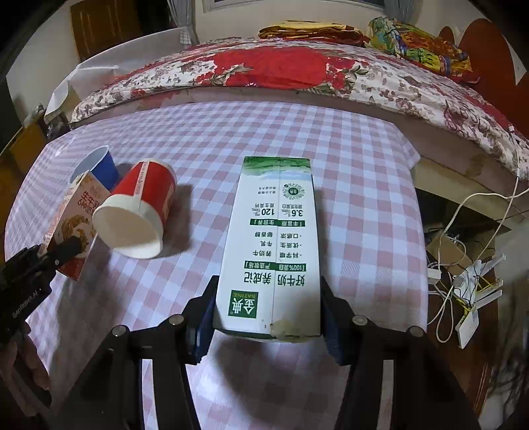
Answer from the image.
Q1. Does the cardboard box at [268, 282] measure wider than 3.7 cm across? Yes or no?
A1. yes

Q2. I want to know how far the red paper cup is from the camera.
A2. roughly 12.9 cm

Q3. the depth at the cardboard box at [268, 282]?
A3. roughly 9.8 cm

